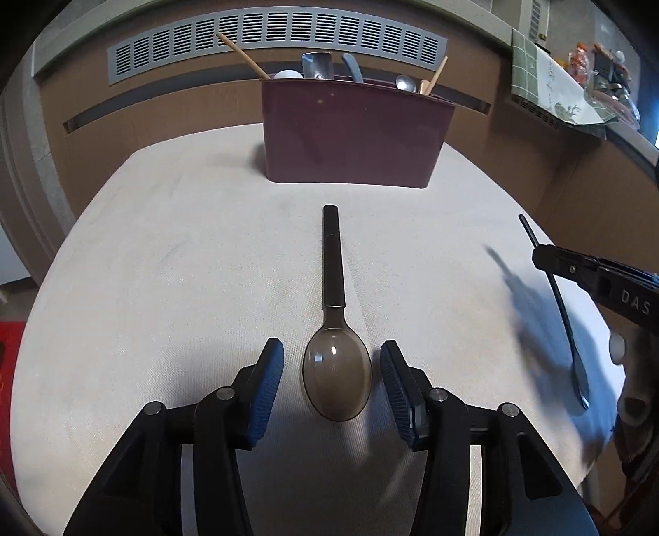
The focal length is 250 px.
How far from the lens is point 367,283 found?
0.536 ft

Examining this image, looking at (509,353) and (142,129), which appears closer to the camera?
(509,353)

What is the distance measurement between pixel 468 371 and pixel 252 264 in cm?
15.3

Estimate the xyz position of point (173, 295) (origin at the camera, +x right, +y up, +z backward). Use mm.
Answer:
(-102, -11, -141)

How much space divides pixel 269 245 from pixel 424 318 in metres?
0.117

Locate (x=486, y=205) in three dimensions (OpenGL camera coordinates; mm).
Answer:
(192, 90, -261)

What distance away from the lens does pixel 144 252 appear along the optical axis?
6.35 inches

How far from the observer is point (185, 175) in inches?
9.47

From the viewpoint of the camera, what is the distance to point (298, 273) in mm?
163

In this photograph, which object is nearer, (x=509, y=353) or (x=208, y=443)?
(x=208, y=443)

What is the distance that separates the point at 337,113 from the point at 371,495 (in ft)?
0.861

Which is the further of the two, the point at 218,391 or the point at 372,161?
the point at 372,161

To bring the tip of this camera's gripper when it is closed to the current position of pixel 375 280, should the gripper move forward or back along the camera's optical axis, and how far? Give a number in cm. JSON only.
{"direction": "forward", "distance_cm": 3.5}

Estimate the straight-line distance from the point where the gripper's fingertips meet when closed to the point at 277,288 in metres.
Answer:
0.049

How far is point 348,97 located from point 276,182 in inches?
4.27

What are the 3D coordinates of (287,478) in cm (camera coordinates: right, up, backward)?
(-1.9, -8.9, -8.6)

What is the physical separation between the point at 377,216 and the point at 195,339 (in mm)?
170

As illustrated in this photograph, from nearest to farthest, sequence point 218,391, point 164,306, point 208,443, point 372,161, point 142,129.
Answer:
point 208,443 < point 218,391 < point 164,306 < point 372,161 < point 142,129

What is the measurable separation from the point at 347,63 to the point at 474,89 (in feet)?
1.148

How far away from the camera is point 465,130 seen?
1.384 ft

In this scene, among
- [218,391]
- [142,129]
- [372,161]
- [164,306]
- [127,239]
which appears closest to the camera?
[218,391]

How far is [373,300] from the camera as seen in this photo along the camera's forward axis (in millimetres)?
155

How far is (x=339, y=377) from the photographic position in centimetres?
11.3

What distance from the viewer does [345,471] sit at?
90 millimetres

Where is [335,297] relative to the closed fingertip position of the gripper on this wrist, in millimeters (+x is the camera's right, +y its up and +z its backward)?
(3, 23, -19)

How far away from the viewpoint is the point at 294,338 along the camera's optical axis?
0.134 m

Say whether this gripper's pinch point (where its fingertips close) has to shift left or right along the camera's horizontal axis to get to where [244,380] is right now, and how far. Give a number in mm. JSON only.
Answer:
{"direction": "left", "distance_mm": 32}
